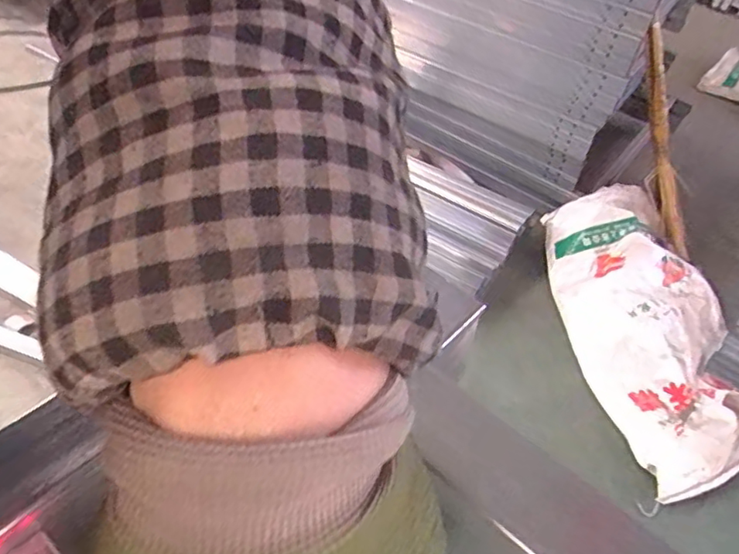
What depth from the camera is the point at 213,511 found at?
0.361 ft

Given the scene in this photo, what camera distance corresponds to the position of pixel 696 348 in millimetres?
1331

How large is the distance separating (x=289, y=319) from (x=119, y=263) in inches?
1.27

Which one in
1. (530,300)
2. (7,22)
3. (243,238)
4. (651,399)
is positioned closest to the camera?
(243,238)

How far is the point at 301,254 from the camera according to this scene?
10.8 centimetres

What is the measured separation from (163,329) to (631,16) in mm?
1335

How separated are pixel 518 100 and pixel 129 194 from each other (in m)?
1.49

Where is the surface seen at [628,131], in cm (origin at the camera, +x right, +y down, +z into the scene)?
(90.1, -50.4, 194.4)

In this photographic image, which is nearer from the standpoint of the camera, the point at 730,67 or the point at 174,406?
the point at 174,406

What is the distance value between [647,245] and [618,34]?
52.6cm

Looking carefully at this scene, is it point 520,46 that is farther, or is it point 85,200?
point 520,46

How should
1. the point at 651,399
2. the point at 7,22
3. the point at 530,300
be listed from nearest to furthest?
the point at 651,399 < the point at 530,300 < the point at 7,22

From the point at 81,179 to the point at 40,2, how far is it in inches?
104.81

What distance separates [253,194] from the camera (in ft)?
0.35

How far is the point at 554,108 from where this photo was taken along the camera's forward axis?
1416mm

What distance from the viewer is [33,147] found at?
5.762ft

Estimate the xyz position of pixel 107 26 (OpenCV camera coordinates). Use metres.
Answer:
(-0.058, -0.056, 0.127)

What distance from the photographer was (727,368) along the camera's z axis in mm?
1385

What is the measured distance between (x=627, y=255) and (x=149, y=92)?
148.1 centimetres

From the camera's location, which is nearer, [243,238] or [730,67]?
[243,238]

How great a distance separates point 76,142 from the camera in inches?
4.82

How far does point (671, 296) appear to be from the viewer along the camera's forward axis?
1.39 m

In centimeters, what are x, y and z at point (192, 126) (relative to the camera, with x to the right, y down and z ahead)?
(-3.5, -2.9, 11.2)
